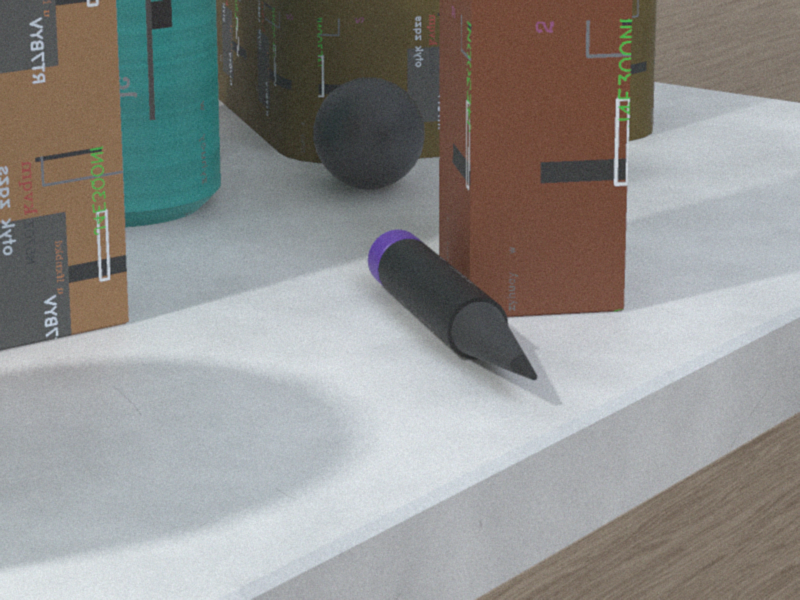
the marker at [446, 301] depth from viewpoint ... 55 cm.
the ball at [369, 133] ↔ the marker at [446, 301] distance ... 14 cm.
depth of the ball at [369, 133] ... 68 cm.
pixel [234, 38] camera depth ... 79 cm.
depth at pixel [110, 282] ... 57 cm.
